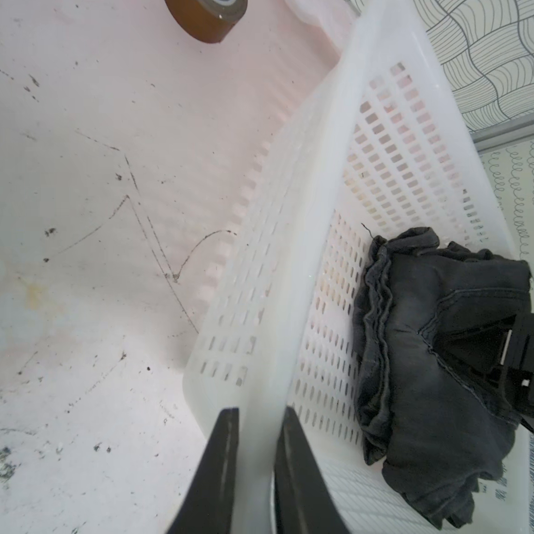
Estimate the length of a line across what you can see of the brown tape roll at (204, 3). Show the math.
Actual size ≈ 5.4 cm
Edge pixels: (170, 12), (245, 12)
Apparent size = 245 - 170 = 75 px
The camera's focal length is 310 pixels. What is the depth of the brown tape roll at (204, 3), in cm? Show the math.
Distance from the camera = focal length × actual size / apparent size = 310 × 5.4 / 75 = 22.3 cm
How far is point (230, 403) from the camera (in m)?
0.119
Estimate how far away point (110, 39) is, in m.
0.187
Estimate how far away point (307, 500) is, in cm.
6.1
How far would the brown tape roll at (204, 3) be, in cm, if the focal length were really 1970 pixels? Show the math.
Distance from the camera = focal length × actual size / apparent size = 1970 × 5.4 / 75 = 141.8 cm
